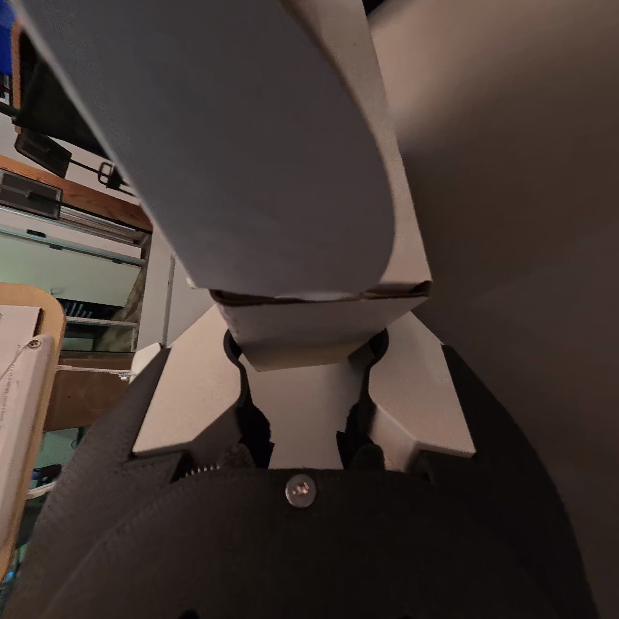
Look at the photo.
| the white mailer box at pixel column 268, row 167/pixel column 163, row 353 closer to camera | the white mailer box at pixel column 268, row 167 |
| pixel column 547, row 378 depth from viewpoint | 9.6 cm |
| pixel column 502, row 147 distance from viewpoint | 11.9 cm |
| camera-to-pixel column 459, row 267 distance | 12.3 cm |
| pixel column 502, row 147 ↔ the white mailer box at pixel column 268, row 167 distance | 13.5 cm |
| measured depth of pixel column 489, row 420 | 6.6 cm |
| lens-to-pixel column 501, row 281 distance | 11.1 cm |
